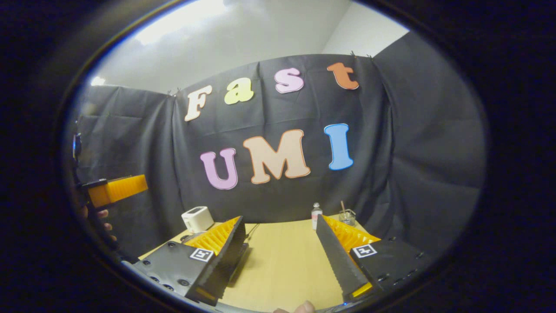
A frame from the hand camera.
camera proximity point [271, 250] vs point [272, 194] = point [271, 250]
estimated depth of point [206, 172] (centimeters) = 87.2
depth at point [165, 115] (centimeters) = 82.6
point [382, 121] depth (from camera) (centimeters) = 74.5
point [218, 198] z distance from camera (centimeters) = 88.4
